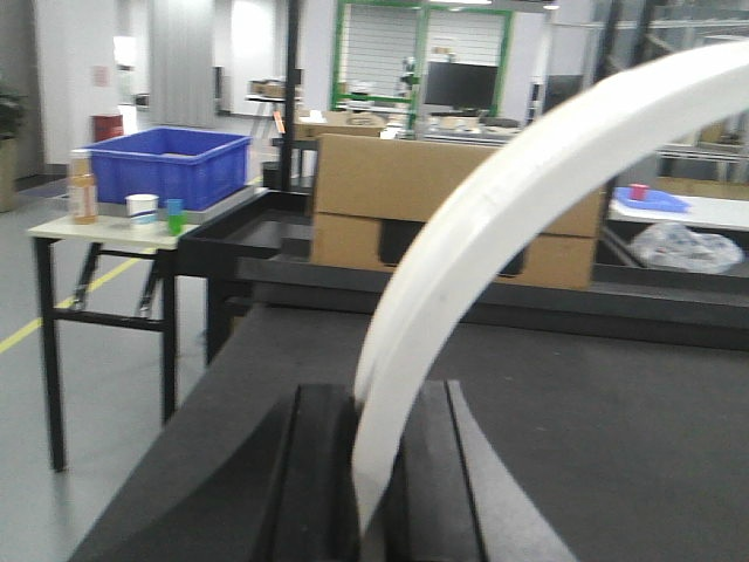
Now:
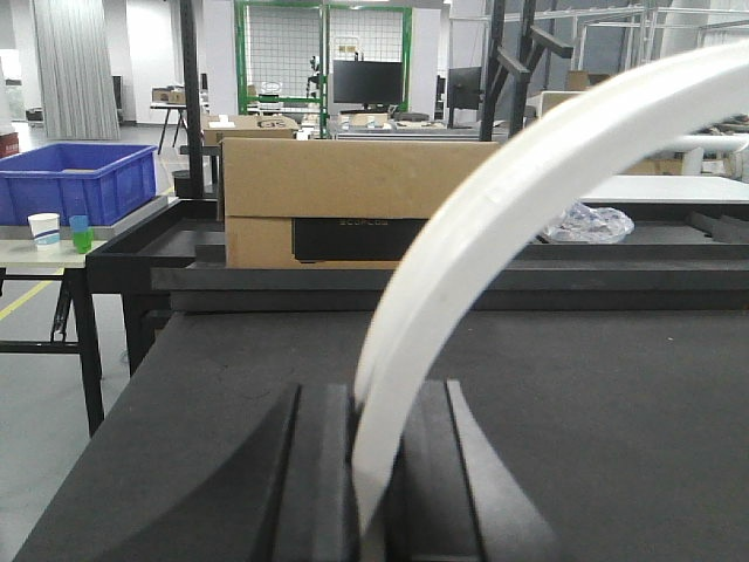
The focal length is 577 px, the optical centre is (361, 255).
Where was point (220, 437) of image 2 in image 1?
hidden
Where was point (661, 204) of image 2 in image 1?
out of view
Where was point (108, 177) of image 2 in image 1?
[204, 164]
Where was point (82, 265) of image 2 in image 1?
[173, 246]
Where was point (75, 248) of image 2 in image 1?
[168, 230]
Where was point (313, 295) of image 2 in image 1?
hidden
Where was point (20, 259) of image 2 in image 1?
[117, 236]
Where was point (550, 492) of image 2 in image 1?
[642, 545]
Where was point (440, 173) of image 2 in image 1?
hidden
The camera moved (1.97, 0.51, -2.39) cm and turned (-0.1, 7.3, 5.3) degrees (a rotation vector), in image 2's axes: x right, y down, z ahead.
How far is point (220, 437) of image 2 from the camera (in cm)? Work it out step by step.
Match in image 1: hidden, so can't triangulate
Depth ≈ 66.2 cm
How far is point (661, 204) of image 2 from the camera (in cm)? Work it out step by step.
Match in image 1: out of view, so can't triangulate
Depth ≈ 203.2 cm
